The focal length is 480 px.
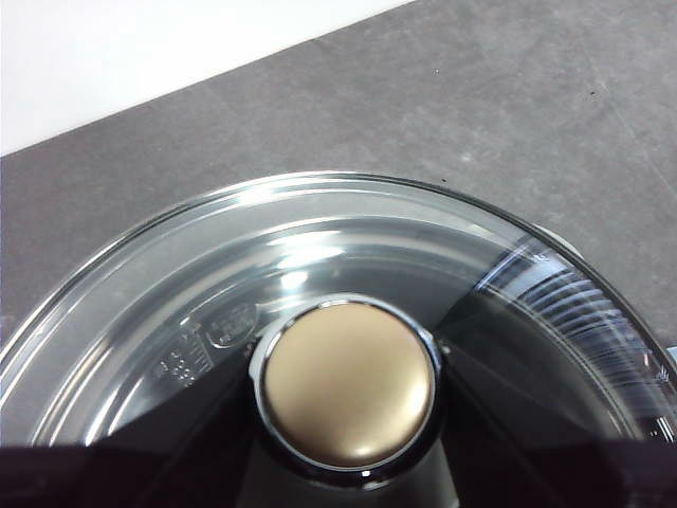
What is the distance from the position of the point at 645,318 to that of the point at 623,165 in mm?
172

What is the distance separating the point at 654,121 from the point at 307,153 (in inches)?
14.22

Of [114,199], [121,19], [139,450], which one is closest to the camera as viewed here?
[139,450]

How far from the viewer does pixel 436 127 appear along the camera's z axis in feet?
1.66

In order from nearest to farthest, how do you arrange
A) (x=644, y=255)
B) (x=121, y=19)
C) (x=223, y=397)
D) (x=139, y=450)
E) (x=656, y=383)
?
(x=139, y=450)
(x=223, y=397)
(x=656, y=383)
(x=644, y=255)
(x=121, y=19)

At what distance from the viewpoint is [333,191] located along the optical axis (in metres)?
0.18

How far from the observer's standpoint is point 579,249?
40.0 centimetres

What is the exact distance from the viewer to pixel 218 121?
52.3cm

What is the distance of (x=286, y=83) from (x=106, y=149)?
212 millimetres

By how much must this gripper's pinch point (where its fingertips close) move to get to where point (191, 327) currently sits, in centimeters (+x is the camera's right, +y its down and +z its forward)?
(-5.3, -0.2, 3.3)

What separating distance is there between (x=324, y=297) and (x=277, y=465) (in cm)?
3.7

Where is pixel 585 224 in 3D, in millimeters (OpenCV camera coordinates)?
(206, -26, 416)

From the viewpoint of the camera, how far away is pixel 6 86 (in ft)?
1.51

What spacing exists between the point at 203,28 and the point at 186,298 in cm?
47.5

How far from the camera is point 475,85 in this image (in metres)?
0.55

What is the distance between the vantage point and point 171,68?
1.816 ft

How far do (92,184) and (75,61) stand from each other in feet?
0.43

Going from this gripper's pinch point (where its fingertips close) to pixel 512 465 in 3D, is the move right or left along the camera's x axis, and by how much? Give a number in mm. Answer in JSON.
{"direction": "right", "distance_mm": 30}

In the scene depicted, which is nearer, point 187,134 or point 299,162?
point 299,162

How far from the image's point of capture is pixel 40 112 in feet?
1.63

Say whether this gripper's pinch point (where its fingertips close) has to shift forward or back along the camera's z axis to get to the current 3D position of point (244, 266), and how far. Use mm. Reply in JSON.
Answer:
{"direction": "forward", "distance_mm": 41}

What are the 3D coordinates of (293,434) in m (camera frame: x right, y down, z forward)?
(-0.010, 0.035, 0.095)

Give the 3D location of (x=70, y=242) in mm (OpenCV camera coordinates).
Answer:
(-239, -10, 419)

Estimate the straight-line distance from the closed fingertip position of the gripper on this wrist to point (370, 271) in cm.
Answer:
5.0

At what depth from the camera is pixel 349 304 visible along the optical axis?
0.11 m

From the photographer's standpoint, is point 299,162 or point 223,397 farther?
point 299,162
